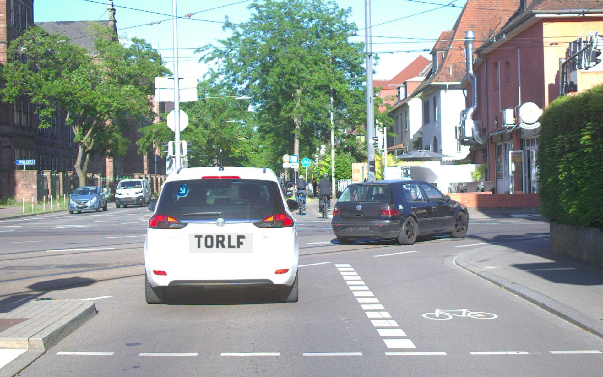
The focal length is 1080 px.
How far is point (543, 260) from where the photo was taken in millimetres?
17489

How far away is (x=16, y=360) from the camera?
8713 millimetres

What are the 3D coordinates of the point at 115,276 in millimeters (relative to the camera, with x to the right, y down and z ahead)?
(-2807, 1400, 16441)

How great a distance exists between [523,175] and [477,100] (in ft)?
38.9

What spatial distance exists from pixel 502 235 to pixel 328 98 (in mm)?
52288

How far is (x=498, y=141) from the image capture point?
53.0 meters

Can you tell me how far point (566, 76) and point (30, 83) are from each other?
4650 cm

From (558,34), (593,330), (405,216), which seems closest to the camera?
(593,330)

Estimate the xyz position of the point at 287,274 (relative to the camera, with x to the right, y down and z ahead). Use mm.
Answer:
(-131, 986, 11844)

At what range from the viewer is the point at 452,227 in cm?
2372

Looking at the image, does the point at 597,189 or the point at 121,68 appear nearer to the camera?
the point at 597,189

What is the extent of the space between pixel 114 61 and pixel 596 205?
6636cm

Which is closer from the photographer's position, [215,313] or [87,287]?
[215,313]

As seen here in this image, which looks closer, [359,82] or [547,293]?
[547,293]

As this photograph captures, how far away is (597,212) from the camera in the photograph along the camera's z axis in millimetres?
15573

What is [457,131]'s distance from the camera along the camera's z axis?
224ft

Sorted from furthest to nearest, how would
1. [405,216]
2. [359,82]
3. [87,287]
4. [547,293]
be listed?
[359,82] > [405,216] > [87,287] > [547,293]

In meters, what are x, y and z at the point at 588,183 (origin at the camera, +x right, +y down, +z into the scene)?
(4.20, -0.03, 15.67)

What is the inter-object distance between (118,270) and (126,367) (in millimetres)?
9289

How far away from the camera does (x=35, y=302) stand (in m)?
13.0

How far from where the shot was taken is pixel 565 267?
16.2m

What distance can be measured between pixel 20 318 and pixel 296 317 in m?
2.92

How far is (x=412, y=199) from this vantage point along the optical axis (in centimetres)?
2249
